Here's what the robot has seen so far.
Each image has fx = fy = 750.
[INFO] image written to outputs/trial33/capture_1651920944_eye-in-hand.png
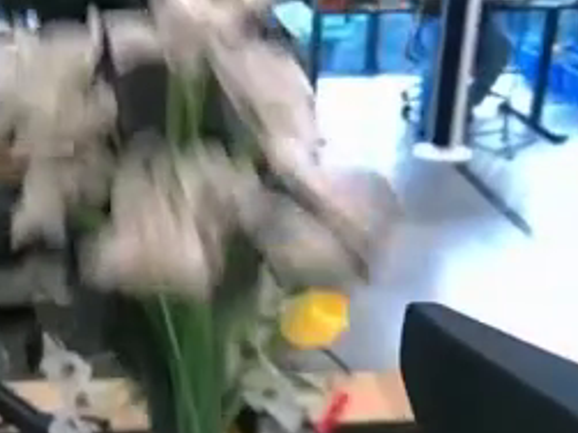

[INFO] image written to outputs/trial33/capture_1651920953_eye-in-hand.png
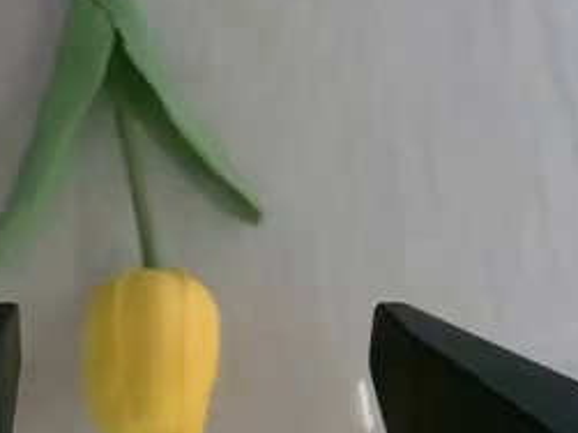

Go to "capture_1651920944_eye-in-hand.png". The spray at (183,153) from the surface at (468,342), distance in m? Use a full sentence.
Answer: The distance of the spray at (183,153) from the surface at (468,342) is about 0.16 m.
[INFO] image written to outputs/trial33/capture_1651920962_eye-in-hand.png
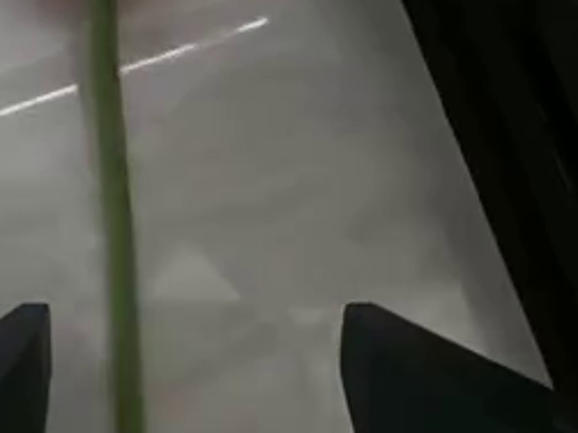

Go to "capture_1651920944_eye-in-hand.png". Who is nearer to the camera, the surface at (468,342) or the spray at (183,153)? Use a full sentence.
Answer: Of the surface at (468,342) and the spray at (183,153), the lower depth value goes to the surface at (468,342).
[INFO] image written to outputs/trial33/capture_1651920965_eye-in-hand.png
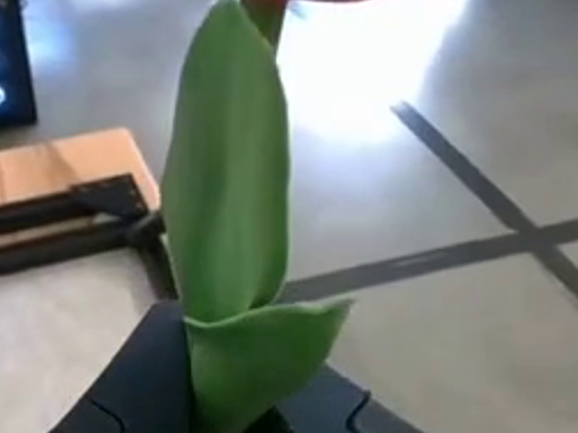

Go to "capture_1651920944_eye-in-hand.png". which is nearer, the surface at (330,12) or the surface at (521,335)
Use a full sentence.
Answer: Weighing the surface at (330,12) against the surface at (521,335) for camera distance, the nearer is the surface at (521,335).
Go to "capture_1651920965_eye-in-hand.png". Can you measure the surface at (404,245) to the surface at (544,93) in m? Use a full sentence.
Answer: The distance separating the surface at (404,245) and the surface at (544,93) is roughly 0.88 m.
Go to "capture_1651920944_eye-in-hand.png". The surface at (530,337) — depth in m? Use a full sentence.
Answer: The camera's distance to the surface at (530,337) comes out to 2.57 m.
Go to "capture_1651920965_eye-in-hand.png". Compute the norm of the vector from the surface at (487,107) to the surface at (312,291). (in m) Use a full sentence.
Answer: The actual distance between the surface at (487,107) and the surface at (312,291) is close to 0.98 m.
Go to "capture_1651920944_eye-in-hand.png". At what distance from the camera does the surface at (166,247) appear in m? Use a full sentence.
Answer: In camera coordinates, the surface at (166,247) has a depth of 0.24 m.
